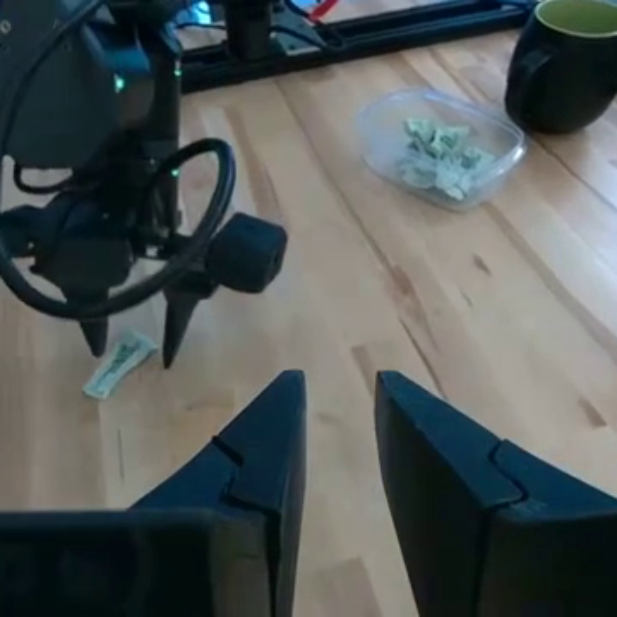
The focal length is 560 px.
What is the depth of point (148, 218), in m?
0.323
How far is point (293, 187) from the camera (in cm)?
52.5
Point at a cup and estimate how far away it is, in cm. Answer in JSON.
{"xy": [566, 71], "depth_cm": 49.0}
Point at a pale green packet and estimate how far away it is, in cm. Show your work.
Position in the image: (136, 348)
Endpoints: (86, 394), (144, 336)
Size in the image = √((144 − 86)² + (394 − 336)²) = 82 px
Real size ≈ 5.7 cm
Depth = focal length × real size ÷ size in the image = 560 × 5.7 ÷ 82 = 38.9 cm
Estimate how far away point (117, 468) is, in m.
0.348
